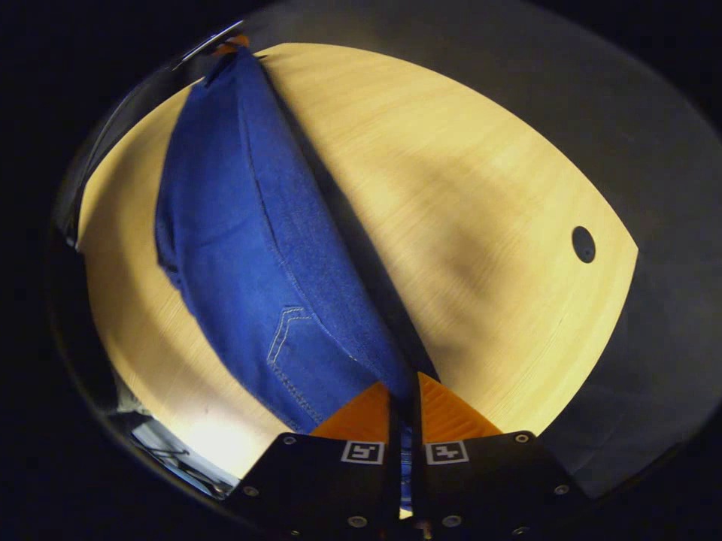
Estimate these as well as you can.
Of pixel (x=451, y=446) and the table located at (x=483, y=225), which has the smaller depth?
pixel (x=451, y=446)
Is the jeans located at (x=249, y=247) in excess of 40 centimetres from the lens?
No
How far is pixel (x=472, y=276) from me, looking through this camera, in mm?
188
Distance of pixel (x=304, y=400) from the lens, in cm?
16.9
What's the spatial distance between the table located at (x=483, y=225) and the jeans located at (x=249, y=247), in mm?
204
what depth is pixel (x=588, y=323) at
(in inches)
7.0
